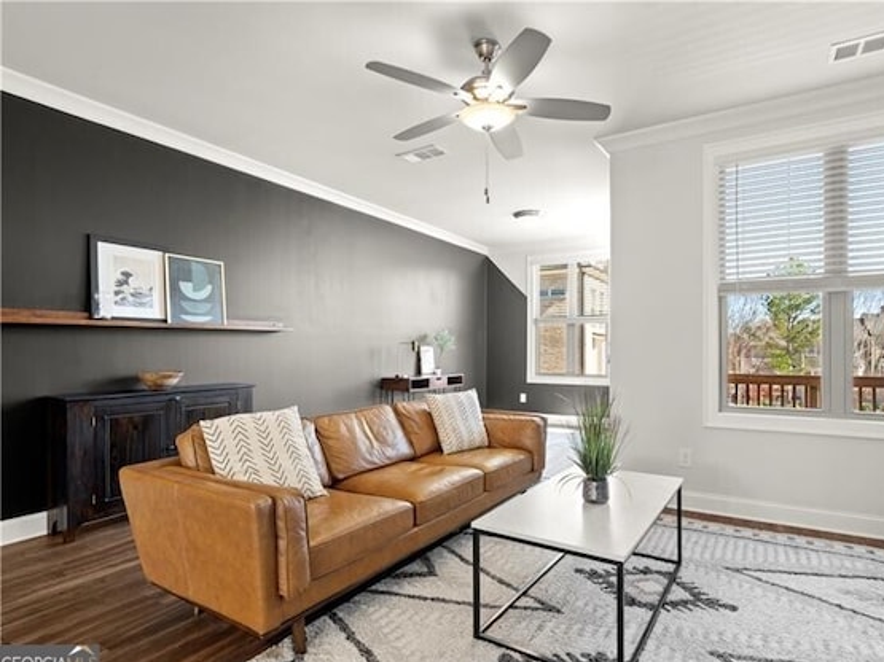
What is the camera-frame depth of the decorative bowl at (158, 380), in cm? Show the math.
Opposite edges: (138, 376), (184, 375)
True size across the line of sight ~ 31.2 cm
Size in the image = sqrt((184 - 138)**2 + (376 - 375)**2) = 46 px
Focal length ~ 500 px
Depth = focal length * true size / size in the image = 500 * 31.2 / 46 = 339.1 cm
